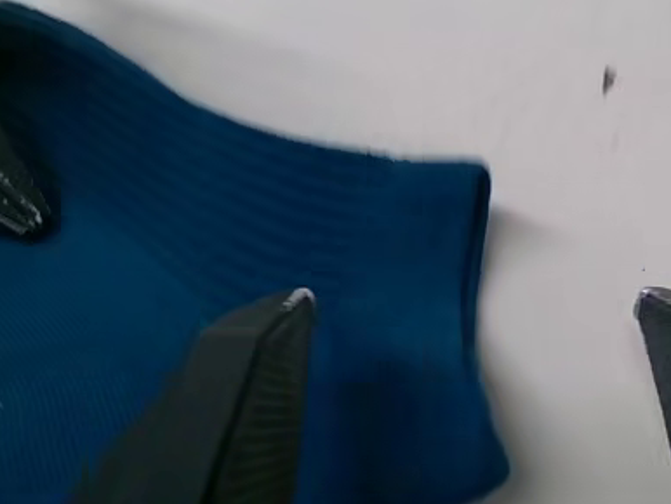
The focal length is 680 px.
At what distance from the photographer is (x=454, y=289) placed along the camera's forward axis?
124 mm

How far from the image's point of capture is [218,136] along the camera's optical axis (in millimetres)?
165

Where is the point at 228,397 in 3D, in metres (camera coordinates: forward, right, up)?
(0.069, -0.010, -0.014)

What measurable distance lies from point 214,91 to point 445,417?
105 mm

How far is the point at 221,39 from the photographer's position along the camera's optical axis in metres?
0.188

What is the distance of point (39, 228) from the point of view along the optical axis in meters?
0.158

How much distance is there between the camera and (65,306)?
0.505 feet

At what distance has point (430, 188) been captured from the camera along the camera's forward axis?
0.451 ft

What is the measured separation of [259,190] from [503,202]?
0.052m

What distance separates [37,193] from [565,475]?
0.414 ft

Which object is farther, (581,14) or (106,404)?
(581,14)

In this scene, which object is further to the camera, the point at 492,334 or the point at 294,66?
the point at 294,66

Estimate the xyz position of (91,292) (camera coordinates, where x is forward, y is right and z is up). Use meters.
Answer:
(0.154, -0.052, -0.009)

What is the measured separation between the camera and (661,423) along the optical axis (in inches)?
3.78

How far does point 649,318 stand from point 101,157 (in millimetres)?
130

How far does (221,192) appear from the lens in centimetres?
15.3

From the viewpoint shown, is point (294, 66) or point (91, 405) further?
point (294, 66)

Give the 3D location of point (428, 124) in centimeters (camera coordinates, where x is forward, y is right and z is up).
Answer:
(14.8, 2.1, 2.8)

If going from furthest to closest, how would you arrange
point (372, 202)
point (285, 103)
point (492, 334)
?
point (285, 103)
point (372, 202)
point (492, 334)

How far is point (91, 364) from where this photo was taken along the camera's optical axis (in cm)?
14.2

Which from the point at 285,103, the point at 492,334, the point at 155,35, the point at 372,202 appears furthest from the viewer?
the point at 155,35
